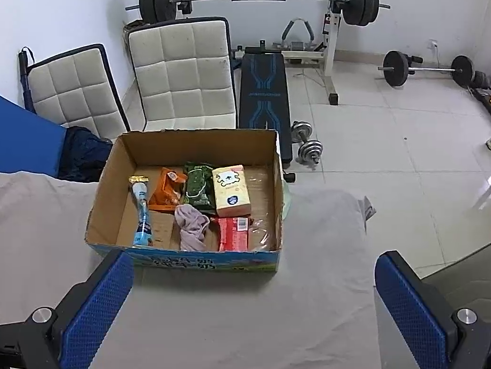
If I stand where the camera is, which way do I move my hand to go from the blue tube pack at (143, 212) to the red pack at (234, 233), left or right?
[A] left
[B] right
[B]

Mirror this picture across its horizontal midline: is the blue tube pack at (143, 212) now right or left of centre?
[A] right
[B] left
[B]

